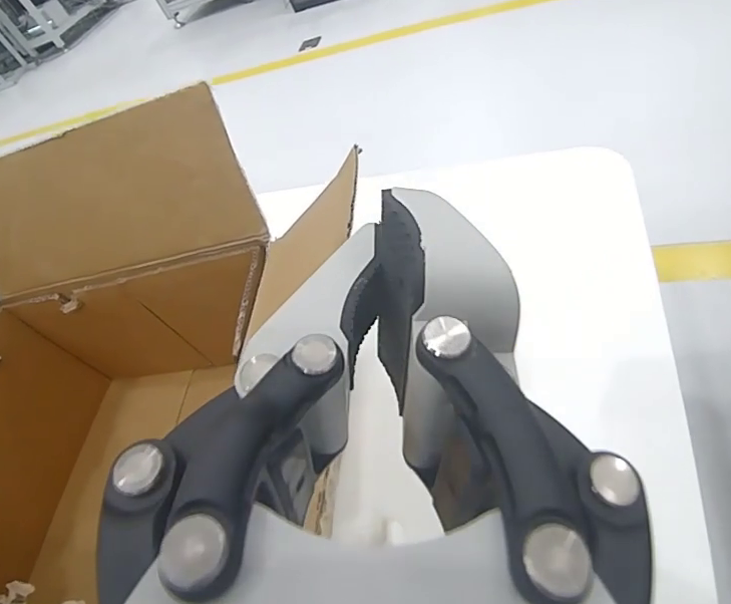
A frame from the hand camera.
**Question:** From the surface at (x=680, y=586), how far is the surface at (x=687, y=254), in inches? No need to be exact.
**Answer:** Around 38 in.

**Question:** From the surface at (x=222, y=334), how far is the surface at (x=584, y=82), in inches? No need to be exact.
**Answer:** Around 62 in.

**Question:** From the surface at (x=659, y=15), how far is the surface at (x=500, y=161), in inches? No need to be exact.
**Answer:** Around 65 in.

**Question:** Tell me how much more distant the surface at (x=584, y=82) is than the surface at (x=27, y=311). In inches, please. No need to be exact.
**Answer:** Around 41 in.

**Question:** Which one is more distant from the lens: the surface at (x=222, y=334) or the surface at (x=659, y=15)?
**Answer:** The surface at (x=659, y=15).

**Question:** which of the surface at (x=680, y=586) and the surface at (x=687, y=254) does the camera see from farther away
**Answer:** The surface at (x=687, y=254).

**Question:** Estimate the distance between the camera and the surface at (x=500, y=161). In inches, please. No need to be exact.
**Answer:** Around 22 in.

